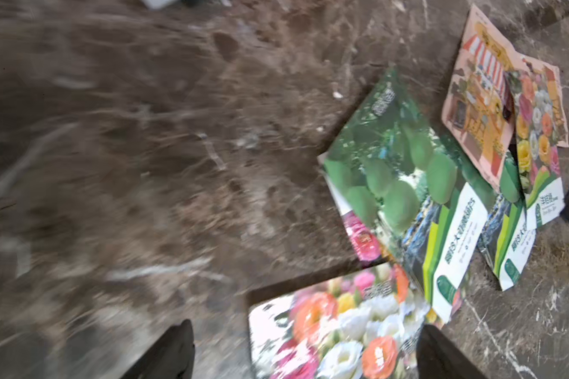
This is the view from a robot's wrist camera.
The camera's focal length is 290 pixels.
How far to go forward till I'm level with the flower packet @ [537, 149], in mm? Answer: Estimated 267 mm.
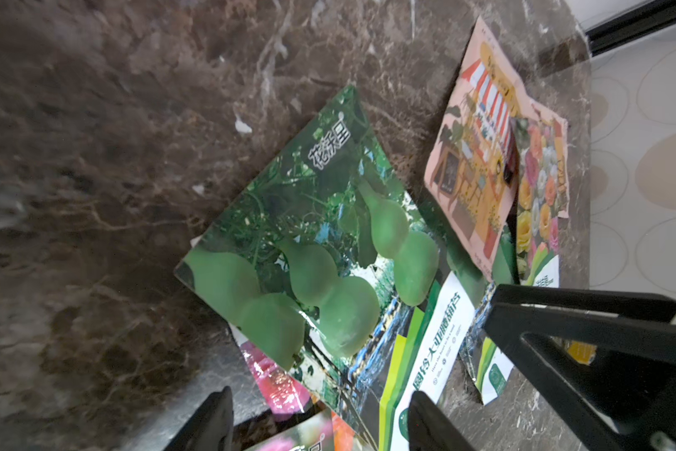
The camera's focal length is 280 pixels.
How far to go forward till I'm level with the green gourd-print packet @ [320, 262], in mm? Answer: Estimated 54 mm.
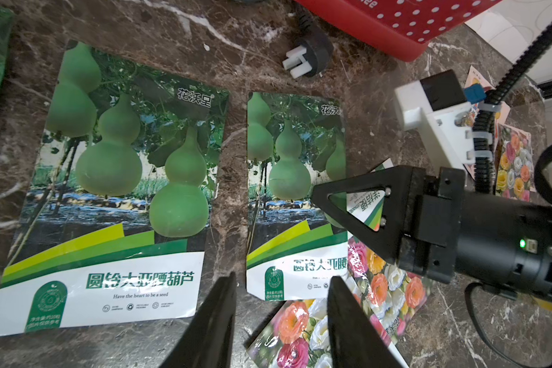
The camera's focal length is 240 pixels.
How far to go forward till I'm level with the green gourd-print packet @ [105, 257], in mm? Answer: Estimated 53 mm.
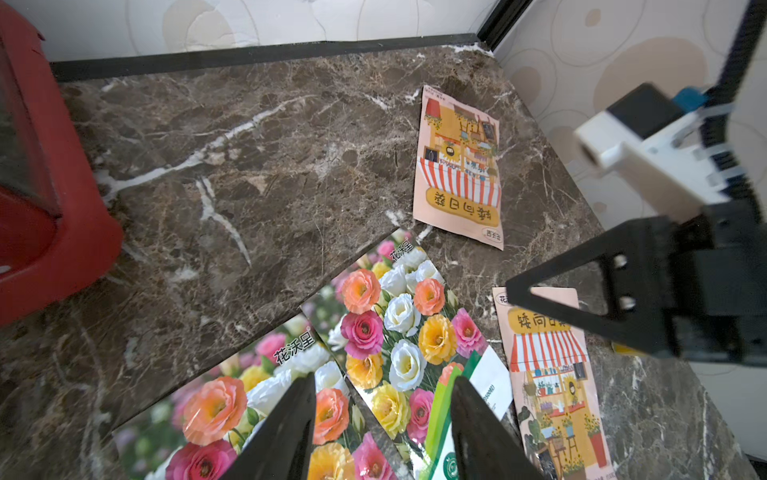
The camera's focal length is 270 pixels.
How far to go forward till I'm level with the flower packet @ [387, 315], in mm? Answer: Estimated 103 mm.
